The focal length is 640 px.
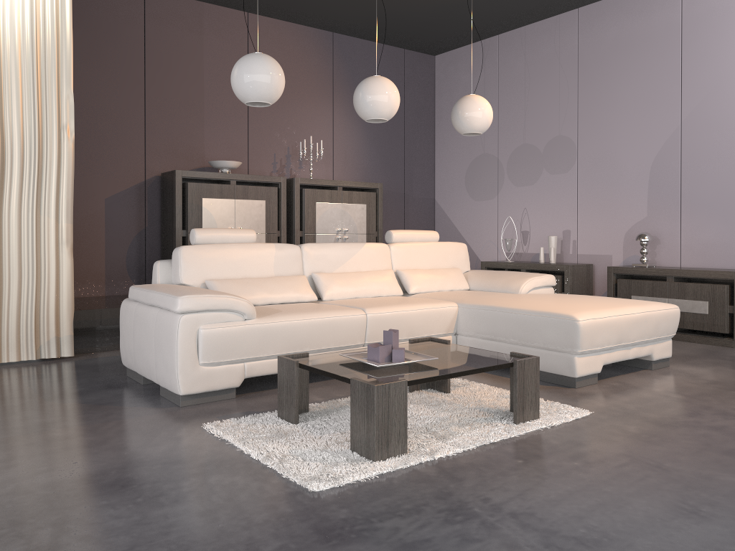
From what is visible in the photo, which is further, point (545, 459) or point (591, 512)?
point (545, 459)

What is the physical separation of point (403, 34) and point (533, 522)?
19.5 feet

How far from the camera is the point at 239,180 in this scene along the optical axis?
5.76m

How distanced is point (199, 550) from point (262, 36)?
18.1 feet

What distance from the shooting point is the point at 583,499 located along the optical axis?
1938 millimetres

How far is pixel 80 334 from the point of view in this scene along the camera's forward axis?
437 cm

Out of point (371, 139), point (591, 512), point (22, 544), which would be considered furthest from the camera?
point (371, 139)

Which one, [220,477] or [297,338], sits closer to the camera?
[220,477]

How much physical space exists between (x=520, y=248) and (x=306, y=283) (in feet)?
11.0

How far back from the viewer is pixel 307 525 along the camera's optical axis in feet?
5.79

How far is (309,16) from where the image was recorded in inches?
248

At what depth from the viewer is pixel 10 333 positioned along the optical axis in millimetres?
3992

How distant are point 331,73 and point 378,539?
5760 millimetres

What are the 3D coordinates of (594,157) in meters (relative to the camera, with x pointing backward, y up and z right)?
(-5.96, 0.81, 2.13)

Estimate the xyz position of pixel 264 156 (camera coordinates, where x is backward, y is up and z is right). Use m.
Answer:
(-6.33, 0.88, -1.03)

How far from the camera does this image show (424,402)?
303cm

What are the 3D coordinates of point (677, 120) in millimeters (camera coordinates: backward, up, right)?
(-5334, 1034, 2599)

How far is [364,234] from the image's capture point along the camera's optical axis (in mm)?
6565

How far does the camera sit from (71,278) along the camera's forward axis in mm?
4199

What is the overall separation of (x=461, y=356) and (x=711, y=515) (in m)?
1.17

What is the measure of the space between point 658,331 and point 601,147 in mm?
2595

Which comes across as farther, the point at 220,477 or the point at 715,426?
the point at 715,426

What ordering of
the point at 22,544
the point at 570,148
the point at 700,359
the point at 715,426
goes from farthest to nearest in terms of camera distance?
the point at 570,148, the point at 700,359, the point at 715,426, the point at 22,544
